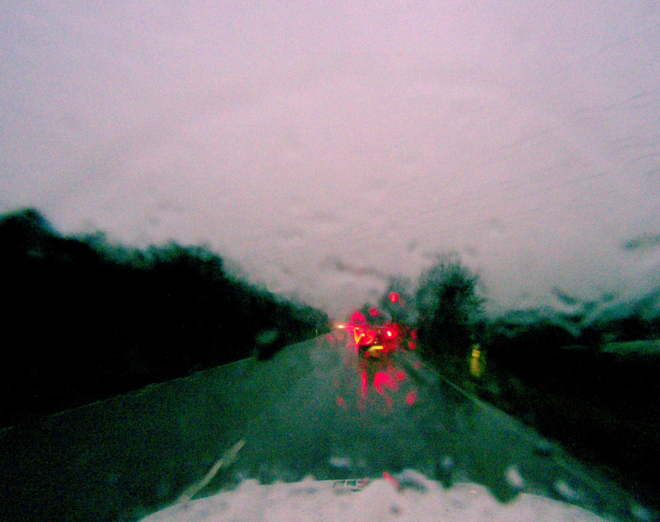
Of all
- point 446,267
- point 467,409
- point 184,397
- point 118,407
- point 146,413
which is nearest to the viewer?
point 146,413

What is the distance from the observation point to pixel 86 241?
648 inches

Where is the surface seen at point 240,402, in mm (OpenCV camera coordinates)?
(-1760, 2846, 8251)

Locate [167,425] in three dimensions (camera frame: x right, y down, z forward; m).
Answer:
(-2.52, 2.57, 6.47)

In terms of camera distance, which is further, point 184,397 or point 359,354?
point 359,354

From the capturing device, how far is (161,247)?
1106 inches

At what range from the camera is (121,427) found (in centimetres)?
637

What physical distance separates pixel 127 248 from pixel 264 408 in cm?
1607

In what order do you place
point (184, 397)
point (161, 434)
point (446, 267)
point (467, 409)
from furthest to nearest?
point (446, 267), point (467, 409), point (184, 397), point (161, 434)

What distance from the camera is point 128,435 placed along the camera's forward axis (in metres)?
5.93

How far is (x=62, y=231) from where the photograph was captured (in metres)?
16.3

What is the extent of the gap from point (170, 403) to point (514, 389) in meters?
7.31

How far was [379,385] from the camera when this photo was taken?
17.1 meters

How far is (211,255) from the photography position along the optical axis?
29329 mm

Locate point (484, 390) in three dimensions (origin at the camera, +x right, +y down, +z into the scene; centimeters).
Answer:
(340, 278, 849)

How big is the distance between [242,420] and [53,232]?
13.0 meters

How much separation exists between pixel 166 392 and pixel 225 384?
1587 mm

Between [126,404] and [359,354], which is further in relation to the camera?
[359,354]

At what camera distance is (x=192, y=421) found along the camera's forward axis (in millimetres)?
6808

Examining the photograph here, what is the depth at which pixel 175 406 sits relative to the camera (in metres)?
7.96

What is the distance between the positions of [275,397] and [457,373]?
17.8 feet

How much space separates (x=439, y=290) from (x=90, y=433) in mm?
34057
